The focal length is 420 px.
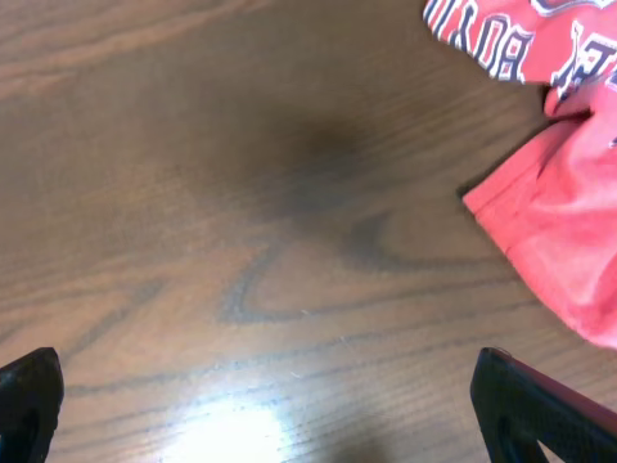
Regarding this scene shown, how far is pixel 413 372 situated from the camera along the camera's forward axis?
10.52 inches

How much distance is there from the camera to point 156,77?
30.7 centimetres

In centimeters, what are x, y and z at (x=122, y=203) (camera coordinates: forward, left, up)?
(28.9, 13.5, 2.0)

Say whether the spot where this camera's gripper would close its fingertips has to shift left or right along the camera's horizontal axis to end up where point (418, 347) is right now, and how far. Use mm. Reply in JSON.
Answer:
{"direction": "right", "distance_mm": 78}

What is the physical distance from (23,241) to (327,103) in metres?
0.24

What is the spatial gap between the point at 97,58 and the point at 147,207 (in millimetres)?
133

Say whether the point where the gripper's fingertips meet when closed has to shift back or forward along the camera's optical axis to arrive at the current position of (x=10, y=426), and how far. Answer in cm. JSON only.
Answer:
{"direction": "back", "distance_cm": 2.3}

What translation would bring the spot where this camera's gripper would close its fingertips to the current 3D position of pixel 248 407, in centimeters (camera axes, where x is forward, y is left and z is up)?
(17.1, 2.8, -7.8)

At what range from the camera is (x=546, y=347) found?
0.27 m

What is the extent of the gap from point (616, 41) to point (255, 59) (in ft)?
0.76

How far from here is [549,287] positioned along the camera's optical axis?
26.6 centimetres

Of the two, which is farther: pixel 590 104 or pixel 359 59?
pixel 359 59

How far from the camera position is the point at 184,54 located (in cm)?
31.0

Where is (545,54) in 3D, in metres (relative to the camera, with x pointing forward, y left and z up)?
(0.283, -0.152, 0.114)

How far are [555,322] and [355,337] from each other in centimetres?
12.2

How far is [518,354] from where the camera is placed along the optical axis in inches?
10.55

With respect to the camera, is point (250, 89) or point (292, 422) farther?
point (250, 89)

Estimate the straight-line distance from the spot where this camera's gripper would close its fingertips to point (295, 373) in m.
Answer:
0.18

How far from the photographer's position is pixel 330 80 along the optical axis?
302 mm

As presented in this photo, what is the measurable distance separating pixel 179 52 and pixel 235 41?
1.75 inches

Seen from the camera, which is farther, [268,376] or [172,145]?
[172,145]

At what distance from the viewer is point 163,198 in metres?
0.29

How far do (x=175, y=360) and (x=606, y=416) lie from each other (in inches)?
9.73

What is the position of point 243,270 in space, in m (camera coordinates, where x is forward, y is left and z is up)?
(0.279, 0.044, -0.026)

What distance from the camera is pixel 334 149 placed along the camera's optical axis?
0.959 feet
